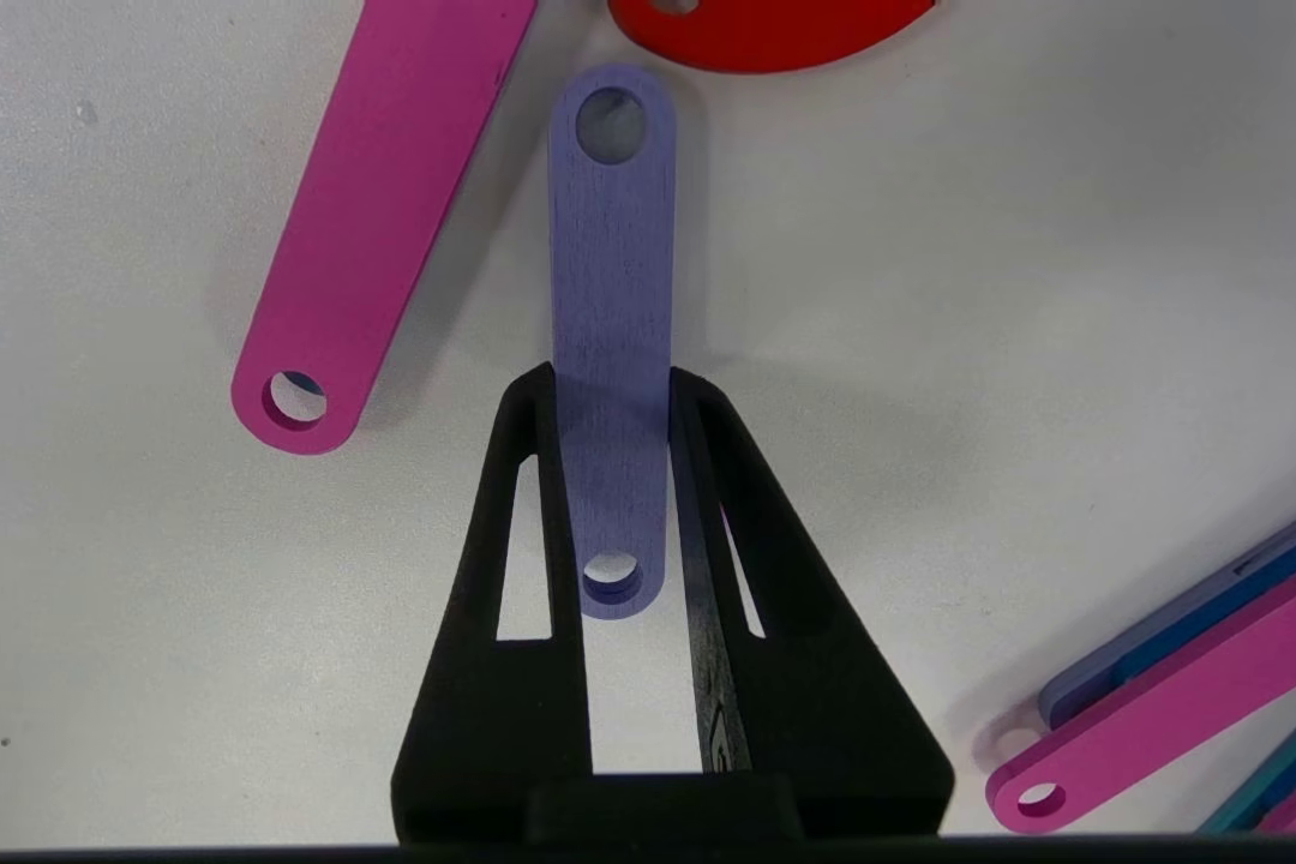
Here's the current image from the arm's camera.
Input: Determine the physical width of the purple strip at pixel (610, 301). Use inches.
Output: Maybe 0.7 inches.
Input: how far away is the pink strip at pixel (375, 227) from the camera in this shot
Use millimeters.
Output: It's 111 millimeters away.
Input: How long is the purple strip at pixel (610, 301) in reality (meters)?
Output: Roughly 0.085 meters.
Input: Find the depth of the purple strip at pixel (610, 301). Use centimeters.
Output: Roughly 11.1 centimeters.
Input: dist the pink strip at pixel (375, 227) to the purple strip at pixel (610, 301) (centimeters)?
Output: Looks like 3.5 centimeters.
